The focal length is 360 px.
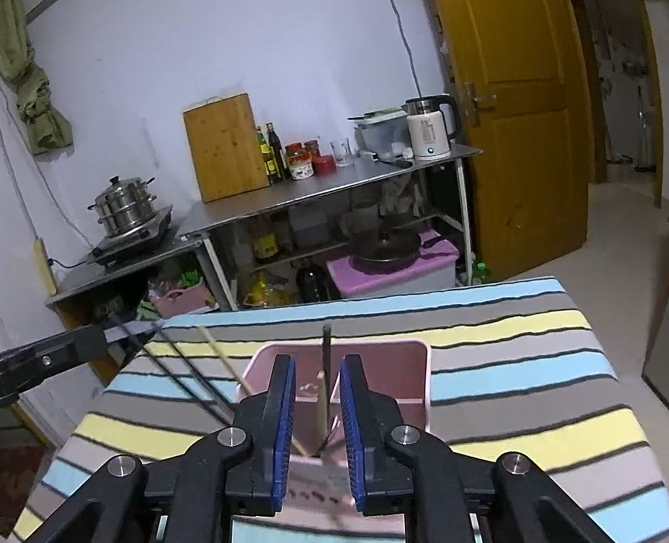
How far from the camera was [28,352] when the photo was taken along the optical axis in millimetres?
124

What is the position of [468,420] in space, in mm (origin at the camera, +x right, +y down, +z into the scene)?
(142, 155, 340)

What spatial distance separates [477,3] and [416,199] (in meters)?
0.985

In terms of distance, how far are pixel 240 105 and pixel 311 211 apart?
58.4cm

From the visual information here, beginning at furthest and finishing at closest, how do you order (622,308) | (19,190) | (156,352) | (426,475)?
(622,308) → (19,190) → (156,352) → (426,475)

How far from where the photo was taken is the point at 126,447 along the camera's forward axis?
39.0cm

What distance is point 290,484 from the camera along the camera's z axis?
0.884 feet

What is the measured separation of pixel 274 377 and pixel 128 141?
5.697 ft

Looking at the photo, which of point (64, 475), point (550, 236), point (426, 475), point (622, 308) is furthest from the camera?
point (550, 236)

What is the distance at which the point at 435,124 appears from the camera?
1.230 metres

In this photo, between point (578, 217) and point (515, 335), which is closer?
point (515, 335)

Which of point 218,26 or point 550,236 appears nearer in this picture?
point 218,26

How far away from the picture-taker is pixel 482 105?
4.350 feet

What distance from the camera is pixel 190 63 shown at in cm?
135.2

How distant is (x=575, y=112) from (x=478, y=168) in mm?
748

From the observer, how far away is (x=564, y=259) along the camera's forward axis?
176.5 centimetres

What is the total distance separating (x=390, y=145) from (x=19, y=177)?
1.651 m

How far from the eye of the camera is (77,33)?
111.7cm

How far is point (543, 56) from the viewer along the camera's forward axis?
1293mm

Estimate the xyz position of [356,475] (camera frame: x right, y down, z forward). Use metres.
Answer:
(0.005, 0.045, 0.071)

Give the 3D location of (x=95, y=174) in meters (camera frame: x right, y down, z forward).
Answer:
(-1.142, -0.476, 1.422)

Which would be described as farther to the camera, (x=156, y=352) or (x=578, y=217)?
(x=578, y=217)

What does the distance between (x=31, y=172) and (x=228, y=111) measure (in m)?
0.975
